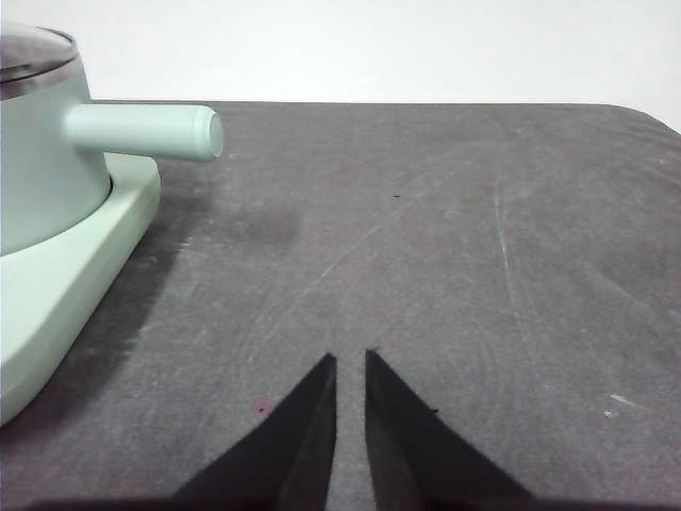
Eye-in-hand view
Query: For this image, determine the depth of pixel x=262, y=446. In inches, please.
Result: It's 3.1 inches away.
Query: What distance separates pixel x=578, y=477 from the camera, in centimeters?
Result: Its depth is about 22.2 centimeters.
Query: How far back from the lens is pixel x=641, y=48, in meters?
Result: The camera is 0.672 meters from pixel x=641, y=48.
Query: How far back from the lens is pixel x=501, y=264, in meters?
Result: Roughly 0.363 meters from the viewpoint.
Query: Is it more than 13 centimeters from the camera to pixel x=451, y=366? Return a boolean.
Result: True
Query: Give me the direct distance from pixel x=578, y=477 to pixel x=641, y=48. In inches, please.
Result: Just about 26.4 inches.
